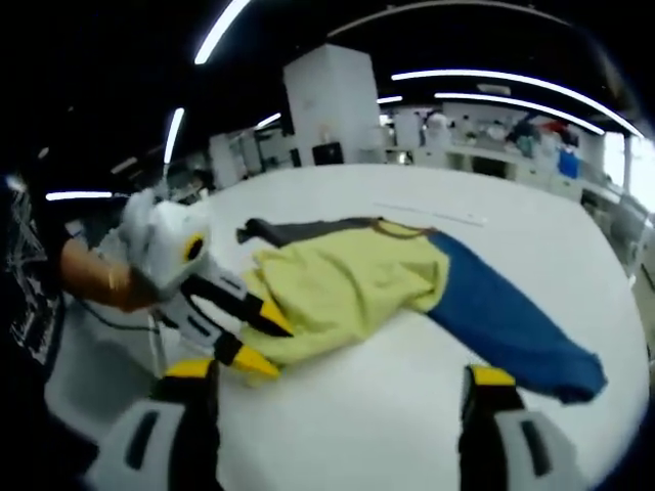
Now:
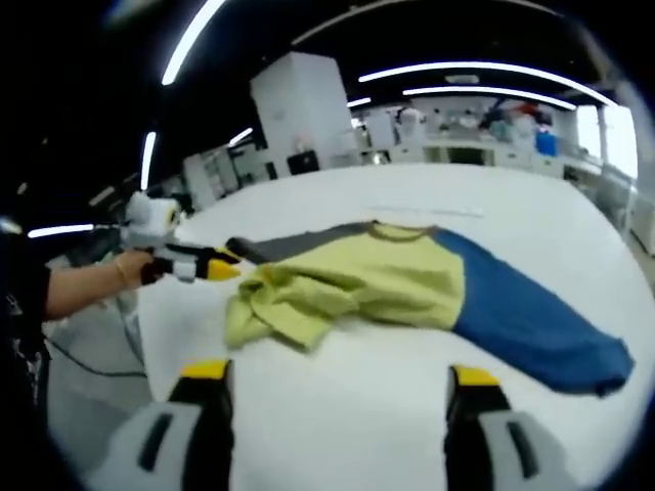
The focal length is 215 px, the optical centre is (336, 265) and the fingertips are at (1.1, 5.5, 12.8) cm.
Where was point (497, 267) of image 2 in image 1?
[482, 271]
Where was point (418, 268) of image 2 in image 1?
[409, 264]
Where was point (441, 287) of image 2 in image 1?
[426, 283]
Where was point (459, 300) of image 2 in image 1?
[439, 295]
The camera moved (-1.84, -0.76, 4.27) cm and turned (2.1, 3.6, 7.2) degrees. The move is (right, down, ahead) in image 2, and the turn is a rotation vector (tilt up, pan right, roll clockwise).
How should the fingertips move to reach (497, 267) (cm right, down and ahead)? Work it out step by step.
Same point in image 1: (482, 271)
Lens distortion: too large to triangulate
Depth ≈ 22.8 cm
Right of the camera ≈ 21.6 cm
Down from the camera ≈ 0.2 cm
From the fingertips = (right, down, depth) - fingertips = (21.6, 0.2, 22.8) - (1.1, 5.5, 12.8) = (20.5, -5.3, 10.0) cm
Between the fingers? no
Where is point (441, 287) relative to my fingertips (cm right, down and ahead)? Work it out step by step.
Same point in image 1: (426, 283)
Lens distortion: too large to triangulate
Depth ≈ 21.4 cm
Right of the camera ≈ 11.5 cm
Down from the camera ≈ 2.4 cm
From the fingertips = (right, down, depth) - fingertips = (11.5, 2.4, 21.4) - (1.1, 5.5, 12.8) = (10.4, -3.1, 8.6) cm
Between the fingers? no
